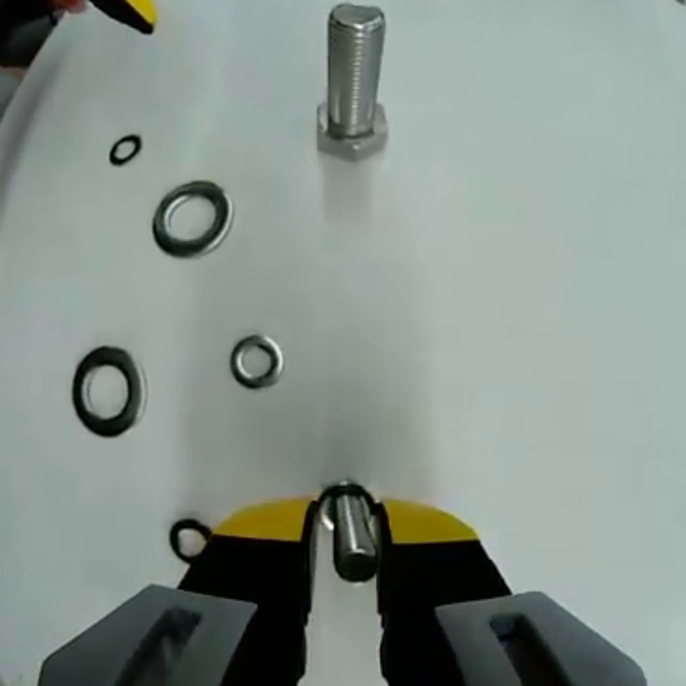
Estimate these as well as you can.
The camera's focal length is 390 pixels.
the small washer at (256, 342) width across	1.9 centimetres.
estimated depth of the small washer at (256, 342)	14.2 centimetres.
